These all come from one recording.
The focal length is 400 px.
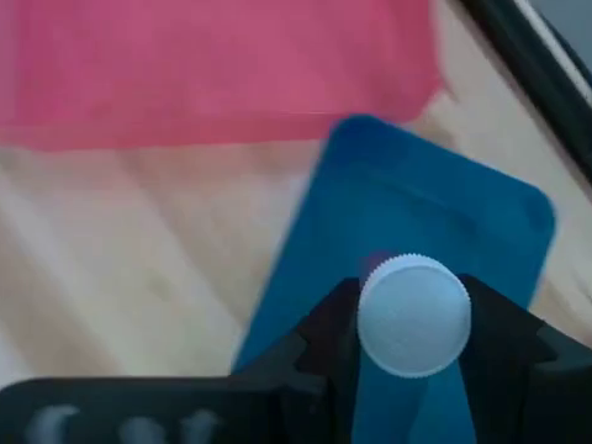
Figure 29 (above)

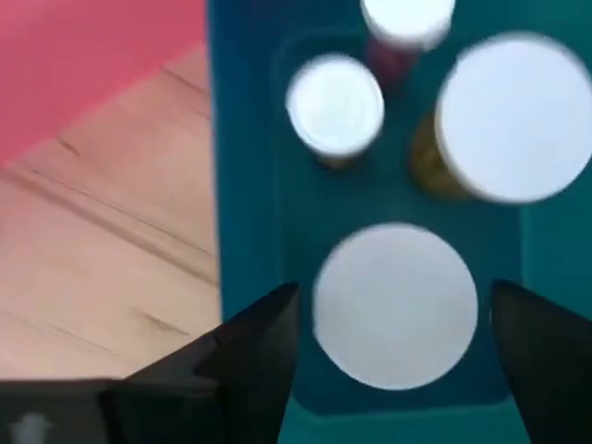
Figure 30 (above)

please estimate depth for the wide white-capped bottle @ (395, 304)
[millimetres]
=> ~109mm
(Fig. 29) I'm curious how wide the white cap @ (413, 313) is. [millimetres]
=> ~23mm
